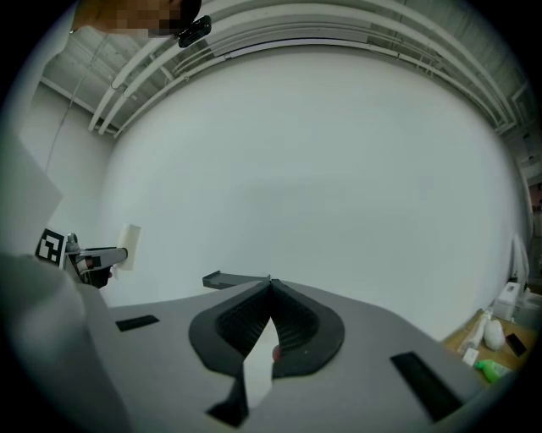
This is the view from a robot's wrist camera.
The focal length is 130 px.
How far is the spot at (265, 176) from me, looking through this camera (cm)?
39.0 cm
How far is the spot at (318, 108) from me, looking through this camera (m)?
0.395 m
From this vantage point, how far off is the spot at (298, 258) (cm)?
34.2 cm
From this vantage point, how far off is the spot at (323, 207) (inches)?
13.6 in
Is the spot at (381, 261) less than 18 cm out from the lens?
No
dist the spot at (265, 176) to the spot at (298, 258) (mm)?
264 mm
